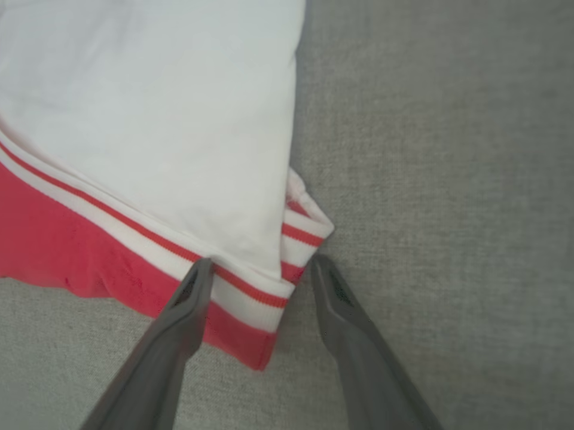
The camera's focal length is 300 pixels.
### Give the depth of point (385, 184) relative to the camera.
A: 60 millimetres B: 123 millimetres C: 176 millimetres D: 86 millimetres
D

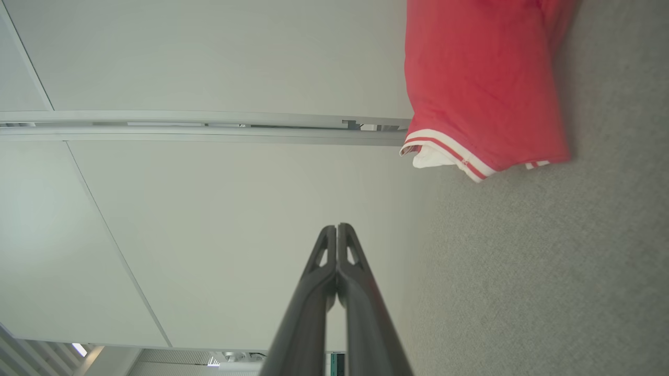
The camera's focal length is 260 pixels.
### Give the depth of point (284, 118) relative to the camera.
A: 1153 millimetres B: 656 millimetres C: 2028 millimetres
B

